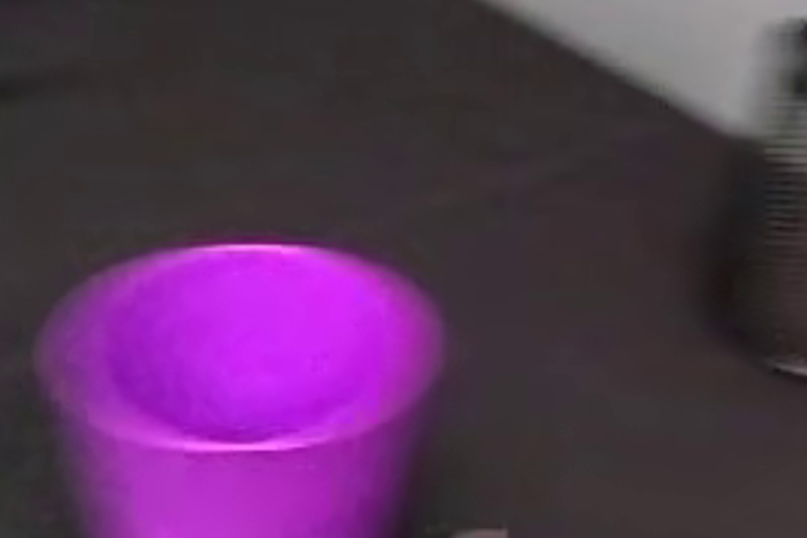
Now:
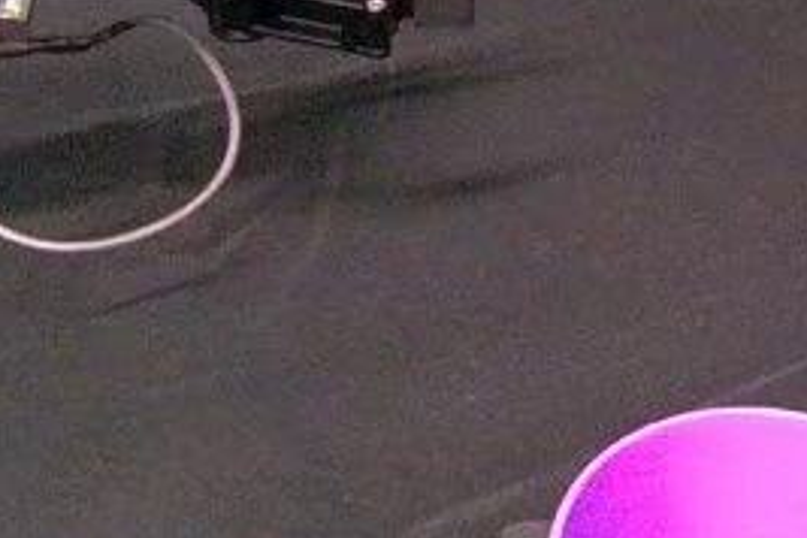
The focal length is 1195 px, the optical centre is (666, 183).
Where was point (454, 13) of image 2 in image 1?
out of view
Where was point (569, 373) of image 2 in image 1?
[91, 256]
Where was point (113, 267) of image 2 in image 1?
out of view
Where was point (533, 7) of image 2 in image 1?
out of view
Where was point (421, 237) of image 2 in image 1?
out of view
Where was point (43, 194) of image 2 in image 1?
out of view
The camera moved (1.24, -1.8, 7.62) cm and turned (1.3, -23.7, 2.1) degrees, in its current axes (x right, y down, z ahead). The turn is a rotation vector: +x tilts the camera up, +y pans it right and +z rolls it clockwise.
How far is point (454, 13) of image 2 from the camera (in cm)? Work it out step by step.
Same point in image 1: out of view, so can't triangulate
Depth ≈ 35.7 cm
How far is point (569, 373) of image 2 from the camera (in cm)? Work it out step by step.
Same point in image 1: (91, 256)
Lens distortion: small
With the camera's turn undone = (91, 256) rotated by (-1.3, 23.7, -2.1) degrees = (627, 286)
Shift in y = 286 − 373 = -87 px
Pixels from centre = 286 − 183 = 103 px
Depth = (focal length × move down − pixels from centre × move ahead) / shift = (1195 × (-1.8) − 103 × 7.62) / (-87) = (-2151 − 784.86) / (-87) = -2935.86 / (-87) = 33.7 cm
